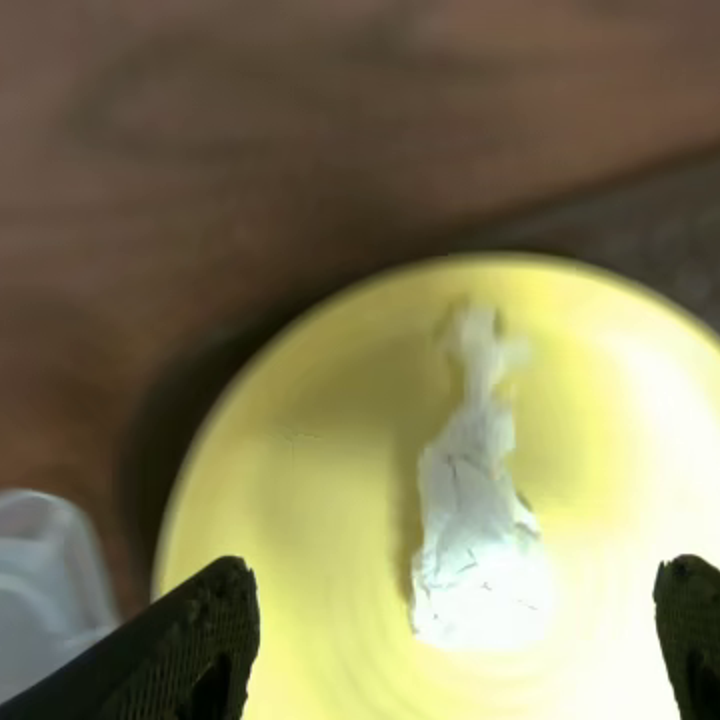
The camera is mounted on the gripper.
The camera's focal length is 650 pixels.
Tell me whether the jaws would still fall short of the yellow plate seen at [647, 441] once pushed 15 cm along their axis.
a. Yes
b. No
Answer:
b. No
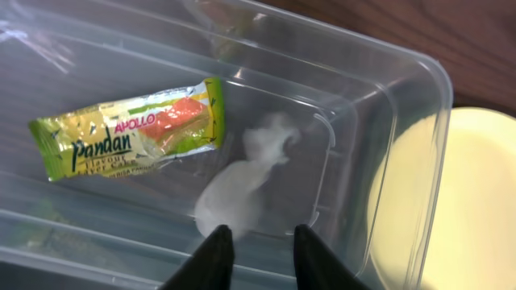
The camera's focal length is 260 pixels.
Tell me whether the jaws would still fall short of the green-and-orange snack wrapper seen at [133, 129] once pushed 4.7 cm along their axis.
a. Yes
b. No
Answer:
a. Yes
